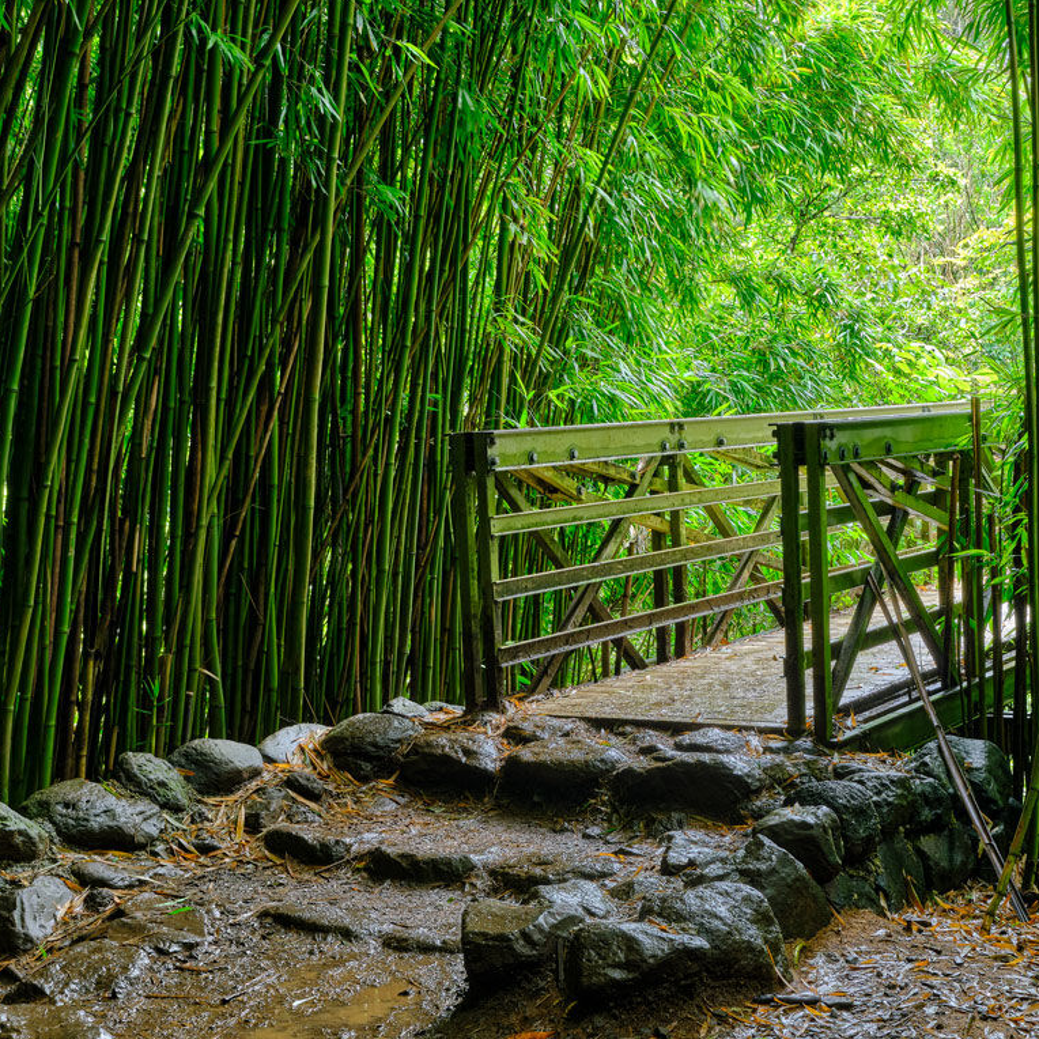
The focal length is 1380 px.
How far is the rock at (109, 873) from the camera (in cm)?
233.2
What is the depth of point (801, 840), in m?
2.31
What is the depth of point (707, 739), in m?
2.88
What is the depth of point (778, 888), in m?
2.15
